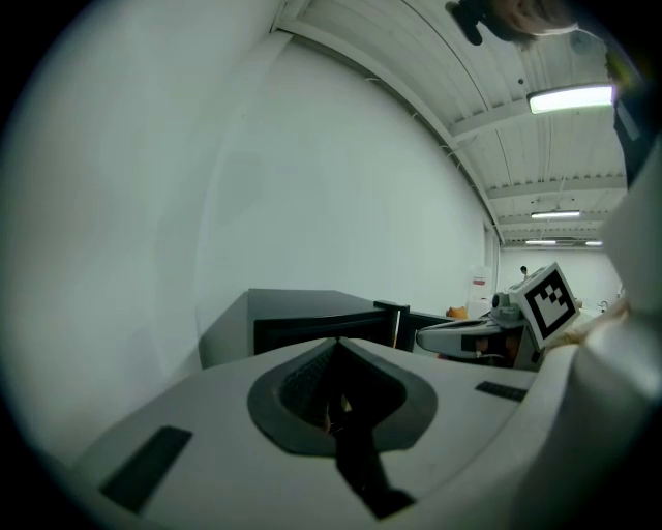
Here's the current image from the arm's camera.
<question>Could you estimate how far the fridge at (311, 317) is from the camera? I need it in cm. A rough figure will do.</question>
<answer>approximately 29 centimeters</answer>
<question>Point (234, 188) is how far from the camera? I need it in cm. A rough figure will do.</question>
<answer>approximately 49 centimeters</answer>
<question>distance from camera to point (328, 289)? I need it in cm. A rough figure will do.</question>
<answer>approximately 71 centimeters</answer>
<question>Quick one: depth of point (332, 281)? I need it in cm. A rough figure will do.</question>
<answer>approximately 72 centimeters</answer>
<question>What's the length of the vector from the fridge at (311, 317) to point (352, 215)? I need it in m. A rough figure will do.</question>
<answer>approximately 0.60 meters</answer>
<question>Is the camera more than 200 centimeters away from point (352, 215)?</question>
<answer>no</answer>
